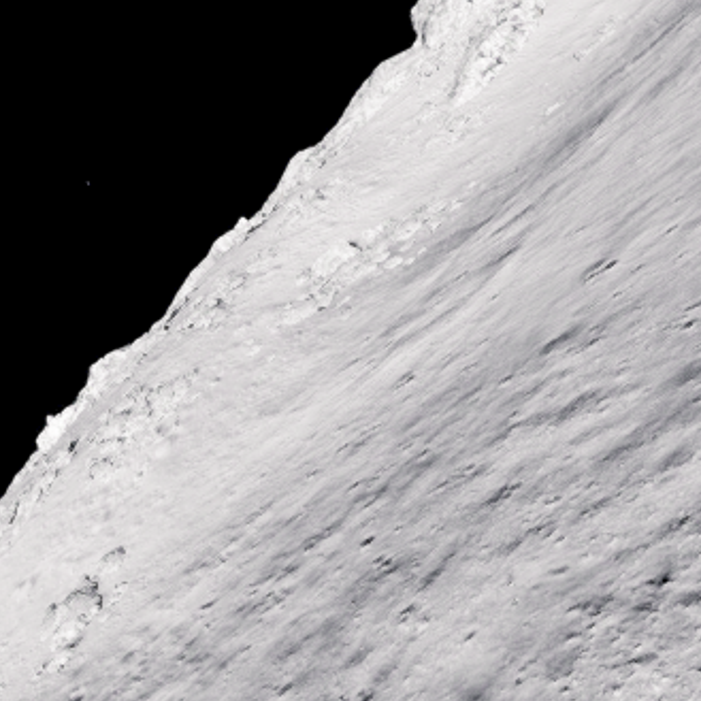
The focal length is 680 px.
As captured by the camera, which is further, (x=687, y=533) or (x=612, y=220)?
(x=612, y=220)

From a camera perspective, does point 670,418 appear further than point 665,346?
No

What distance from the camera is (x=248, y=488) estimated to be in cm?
2414

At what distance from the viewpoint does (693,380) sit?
11.1 m

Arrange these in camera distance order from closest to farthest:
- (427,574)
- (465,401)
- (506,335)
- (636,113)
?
(427,574), (465,401), (506,335), (636,113)

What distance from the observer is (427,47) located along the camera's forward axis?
66.1m

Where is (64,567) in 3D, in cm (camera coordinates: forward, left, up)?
(2961, 1292, -973)

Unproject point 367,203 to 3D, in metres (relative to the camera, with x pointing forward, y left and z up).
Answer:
(43.59, -0.84, 9.42)

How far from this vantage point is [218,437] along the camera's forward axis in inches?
1164

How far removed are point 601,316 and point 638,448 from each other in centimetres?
480

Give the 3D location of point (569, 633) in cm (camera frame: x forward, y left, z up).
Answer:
(868, -257, -340)

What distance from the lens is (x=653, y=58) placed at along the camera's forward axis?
98.3 ft

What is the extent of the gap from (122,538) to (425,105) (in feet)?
126

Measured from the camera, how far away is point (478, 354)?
1821 centimetres

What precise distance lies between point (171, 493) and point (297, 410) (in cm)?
683

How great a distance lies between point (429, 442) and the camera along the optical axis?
16.2m

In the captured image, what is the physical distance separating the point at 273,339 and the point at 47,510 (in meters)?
16.2

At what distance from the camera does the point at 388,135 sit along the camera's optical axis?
172ft

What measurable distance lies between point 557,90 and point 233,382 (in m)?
24.5

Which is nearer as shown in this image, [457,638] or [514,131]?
[457,638]

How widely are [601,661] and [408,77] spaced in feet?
202

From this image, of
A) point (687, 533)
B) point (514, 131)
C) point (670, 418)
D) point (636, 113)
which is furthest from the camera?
point (514, 131)

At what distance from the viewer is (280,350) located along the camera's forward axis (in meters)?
32.6
